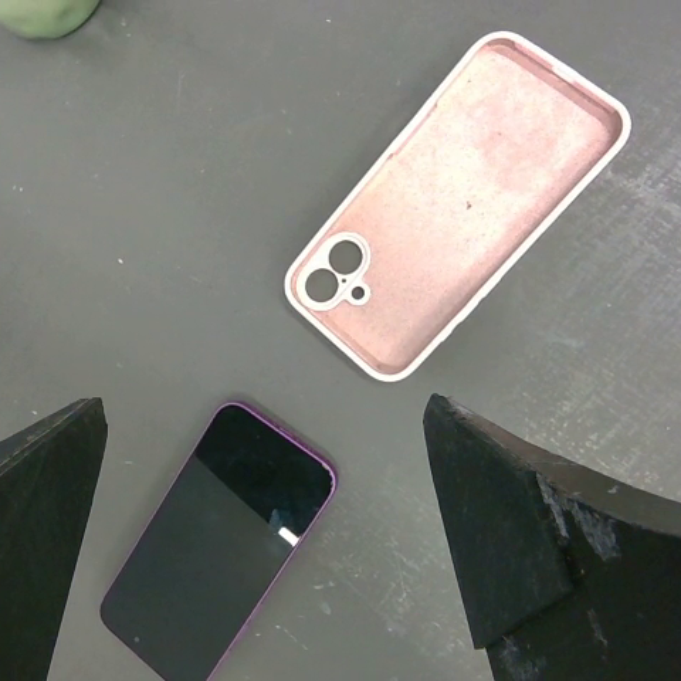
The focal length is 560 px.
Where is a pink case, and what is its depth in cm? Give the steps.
Pixel: (514, 134)
Edges: (331, 339), (571, 70)
Apparent size = √((571 - 331)² + (339 - 70)²) = 361 px
True size ≈ 15.1 cm
Distance from the camera = focal length · true size / apparent size = 560 · 15.1 / 361 = 23.4 cm
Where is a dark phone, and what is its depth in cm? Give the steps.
Pixel: (248, 493)
Edges: (157, 510), (269, 585)
Apparent size = √((269 - 157)² + (585 - 510)²) = 135 px
True size ≈ 6.9 cm
Distance from the camera = focal length · true size / apparent size = 560 · 6.9 / 135 = 28.6 cm
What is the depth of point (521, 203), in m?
0.240
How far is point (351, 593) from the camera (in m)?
0.267
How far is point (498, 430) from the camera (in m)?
0.117
